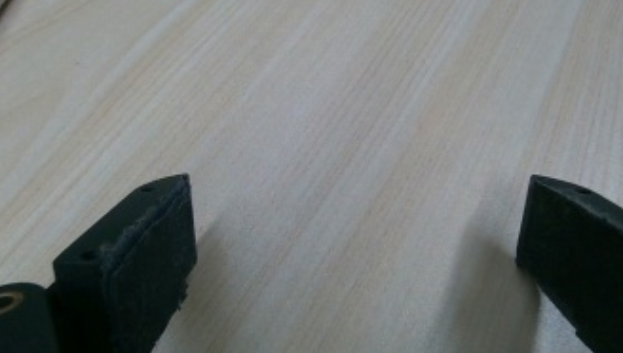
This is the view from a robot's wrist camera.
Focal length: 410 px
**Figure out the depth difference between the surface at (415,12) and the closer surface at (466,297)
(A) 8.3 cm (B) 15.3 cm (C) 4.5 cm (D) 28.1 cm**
(C) 4.5 cm

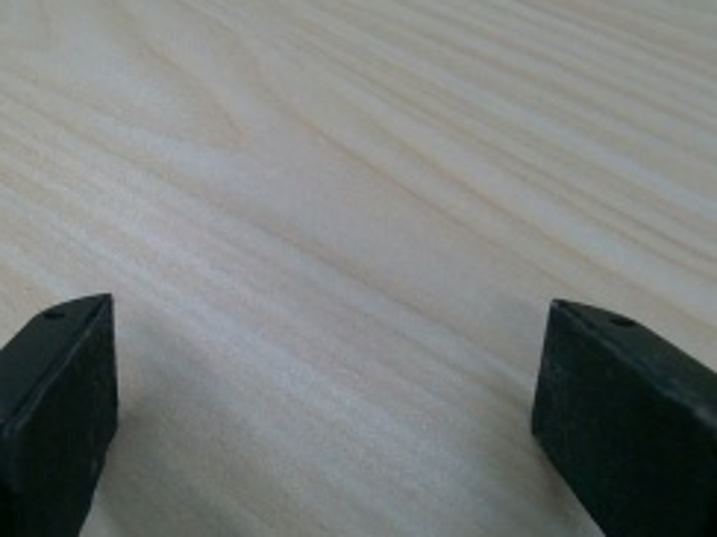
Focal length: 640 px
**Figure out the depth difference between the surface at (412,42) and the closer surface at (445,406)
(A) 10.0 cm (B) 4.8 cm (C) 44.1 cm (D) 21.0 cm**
(B) 4.8 cm

